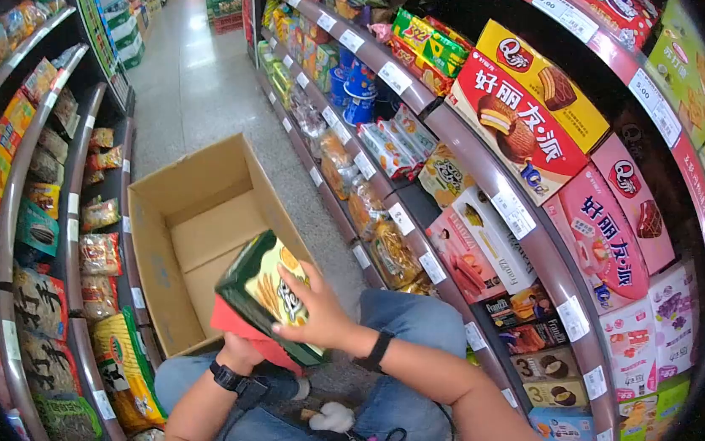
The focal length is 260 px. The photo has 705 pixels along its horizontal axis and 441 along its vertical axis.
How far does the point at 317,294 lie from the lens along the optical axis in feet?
1.291

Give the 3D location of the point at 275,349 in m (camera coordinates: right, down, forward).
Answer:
(-0.119, 0.206, 0.363)

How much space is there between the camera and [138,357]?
49.1 cm

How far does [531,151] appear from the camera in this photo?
30.3cm

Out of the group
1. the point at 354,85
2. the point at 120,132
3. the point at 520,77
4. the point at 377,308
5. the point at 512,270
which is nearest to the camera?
the point at 520,77

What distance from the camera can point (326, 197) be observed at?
1070mm

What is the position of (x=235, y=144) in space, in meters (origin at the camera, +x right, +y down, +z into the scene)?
(-0.381, -0.243, 0.756)

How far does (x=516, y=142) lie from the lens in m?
0.318

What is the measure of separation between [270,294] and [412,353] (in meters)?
0.222

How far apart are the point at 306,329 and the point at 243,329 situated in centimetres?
9.3

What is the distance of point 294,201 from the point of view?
1.058 metres

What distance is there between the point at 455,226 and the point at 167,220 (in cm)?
97.0

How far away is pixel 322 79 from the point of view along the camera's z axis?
2.548ft

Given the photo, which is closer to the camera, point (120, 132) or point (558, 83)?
point (558, 83)

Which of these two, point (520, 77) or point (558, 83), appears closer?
point (558, 83)

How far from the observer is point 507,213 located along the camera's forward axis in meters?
0.346

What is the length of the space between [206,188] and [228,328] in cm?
67.3

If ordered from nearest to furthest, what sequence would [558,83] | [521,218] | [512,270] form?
[558,83] → [521,218] → [512,270]

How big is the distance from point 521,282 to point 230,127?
1.367m

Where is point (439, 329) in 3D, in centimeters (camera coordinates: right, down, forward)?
(14.9, 18.7, 39.8)

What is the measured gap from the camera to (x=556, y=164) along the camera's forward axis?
0.274 m

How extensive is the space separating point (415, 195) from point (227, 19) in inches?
82.22

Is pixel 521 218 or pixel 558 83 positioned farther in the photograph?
pixel 521 218
